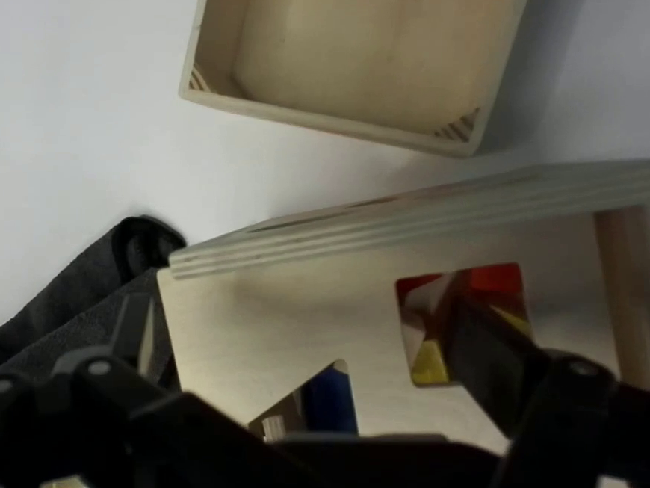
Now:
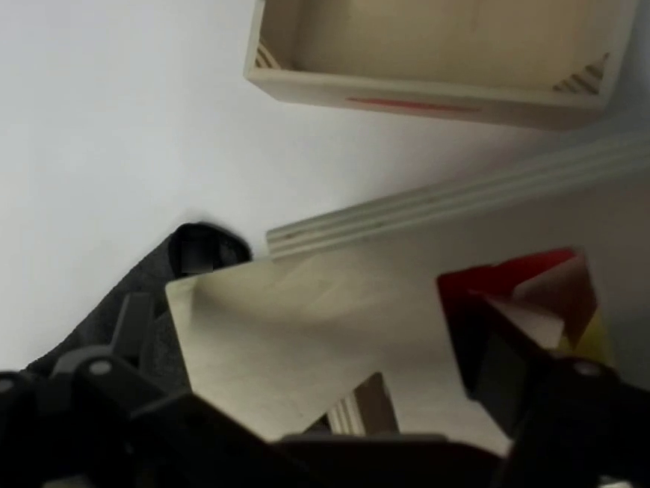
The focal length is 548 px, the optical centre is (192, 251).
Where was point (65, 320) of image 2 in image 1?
[17, 296]
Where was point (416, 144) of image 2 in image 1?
[334, 159]
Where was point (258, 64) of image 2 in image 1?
[192, 86]
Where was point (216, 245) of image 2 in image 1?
[155, 238]
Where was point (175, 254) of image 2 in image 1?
[117, 244]
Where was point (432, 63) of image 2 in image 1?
[351, 88]
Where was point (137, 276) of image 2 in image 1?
[83, 262]
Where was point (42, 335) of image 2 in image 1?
out of view
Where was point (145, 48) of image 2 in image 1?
[98, 48]
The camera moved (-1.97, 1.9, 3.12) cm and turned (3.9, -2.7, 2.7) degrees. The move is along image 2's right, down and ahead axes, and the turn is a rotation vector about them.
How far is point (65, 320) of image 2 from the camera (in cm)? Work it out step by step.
In image 1: (17, 296)
Lens distortion: small
With the camera's turn undone = (17, 296) rotated by (-3.9, 2.7, -2.7) degrees = (47, 341)
Disparity in y = 341 - 320 = 21 px
Pixels from centre = 341 - 251 = 90 px
Depth = (focal length * move down - pixels from centre * move ahead) / disparity = (548 * 1.9 - 90 * 3.12) / 21 = (1041.2 - 280.8) / 21 = 760.4 / 21 = 36.2 cm
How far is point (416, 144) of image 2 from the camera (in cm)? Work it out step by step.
In image 1: (334, 159)
Lens distortion: small
With the camera's turn undone = (334, 159) rotated by (-3.9, 2.7, -2.7) degrees = (357, 189)
Disparity in x = 357 - 416 = -59 px
Pixels from centre = 357 - 192 = 165 px
Depth = (focal length * move right - pixels from centre * move ahead) / disparity = (548 * (-1.97) - 165 * 3.12) / (-59) = (-1079.56 - 514.8) / (-59) = -1594.36 / (-59) = 27.0 cm
